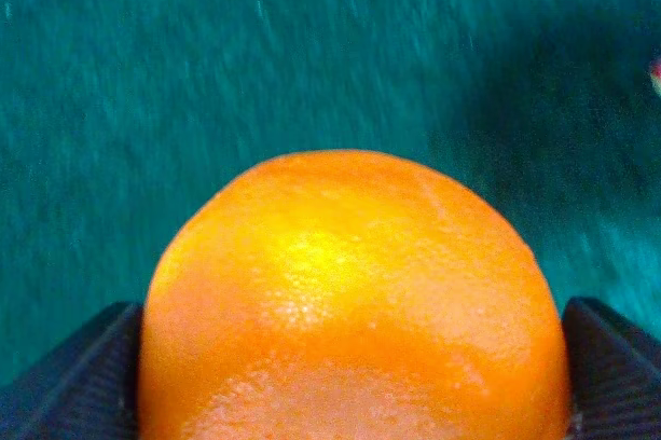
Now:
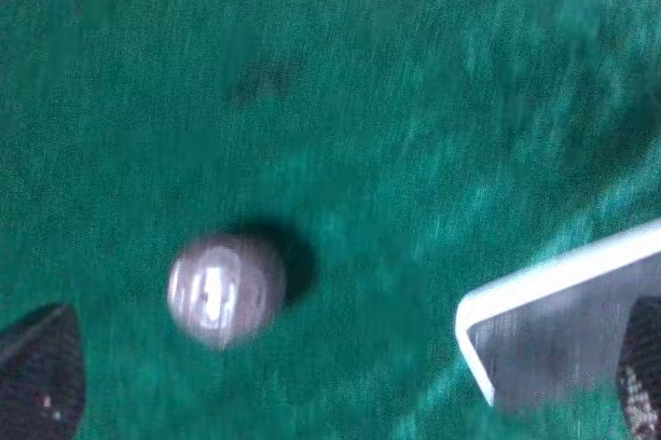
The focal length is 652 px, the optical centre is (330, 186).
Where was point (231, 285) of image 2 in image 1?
out of view
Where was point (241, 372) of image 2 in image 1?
out of view
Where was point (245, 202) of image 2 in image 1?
out of view
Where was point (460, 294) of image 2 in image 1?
out of view
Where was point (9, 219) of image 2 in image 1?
out of view
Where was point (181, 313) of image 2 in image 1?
out of view
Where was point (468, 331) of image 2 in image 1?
out of view
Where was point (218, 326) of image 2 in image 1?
out of view
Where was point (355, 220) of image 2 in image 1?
out of view
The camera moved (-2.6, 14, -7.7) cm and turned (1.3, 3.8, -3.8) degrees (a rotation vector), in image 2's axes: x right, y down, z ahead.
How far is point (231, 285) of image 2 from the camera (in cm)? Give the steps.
In image 1: out of view, so can't triangulate
Depth by eye ≈ 31.5 cm
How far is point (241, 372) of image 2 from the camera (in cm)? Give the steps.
In image 1: out of view, so can't triangulate
Depth by eye ≈ 37.5 cm
